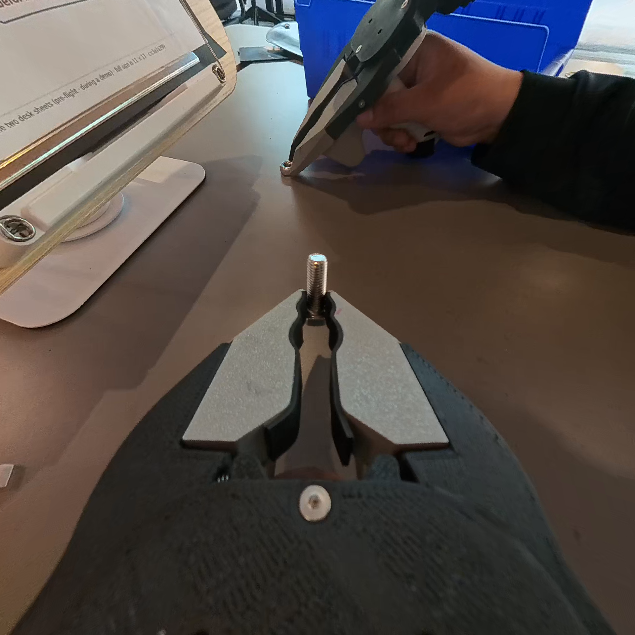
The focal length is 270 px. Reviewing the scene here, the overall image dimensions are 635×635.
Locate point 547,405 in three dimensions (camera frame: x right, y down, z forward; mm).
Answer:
(142, 54, 164)

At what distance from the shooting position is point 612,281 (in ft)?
0.693

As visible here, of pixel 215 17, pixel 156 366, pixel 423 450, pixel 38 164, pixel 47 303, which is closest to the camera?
pixel 423 450

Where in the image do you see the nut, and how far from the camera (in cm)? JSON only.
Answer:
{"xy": [285, 166], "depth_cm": 29.9}

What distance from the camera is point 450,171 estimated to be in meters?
0.295

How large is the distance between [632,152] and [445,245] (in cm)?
14.4

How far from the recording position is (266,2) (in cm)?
297.3

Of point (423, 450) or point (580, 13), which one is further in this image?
point (580, 13)

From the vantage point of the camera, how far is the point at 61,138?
144 mm

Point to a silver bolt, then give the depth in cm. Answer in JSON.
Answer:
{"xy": [317, 275], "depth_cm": 12.8}

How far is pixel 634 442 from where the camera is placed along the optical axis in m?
0.152

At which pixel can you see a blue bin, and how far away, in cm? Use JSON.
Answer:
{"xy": [481, 41], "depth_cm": 24.0}

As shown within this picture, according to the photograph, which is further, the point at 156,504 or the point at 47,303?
the point at 47,303

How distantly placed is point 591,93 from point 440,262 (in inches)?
6.62

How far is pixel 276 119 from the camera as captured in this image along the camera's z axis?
14.37 inches

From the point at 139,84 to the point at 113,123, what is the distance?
0.041 metres

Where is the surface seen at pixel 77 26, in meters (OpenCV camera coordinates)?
(-0.139, -0.169, 0.154)

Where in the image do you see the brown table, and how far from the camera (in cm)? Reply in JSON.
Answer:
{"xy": [446, 309], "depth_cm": 20.2}

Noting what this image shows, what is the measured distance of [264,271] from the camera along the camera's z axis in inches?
8.85

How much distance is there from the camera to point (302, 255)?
0.766ft
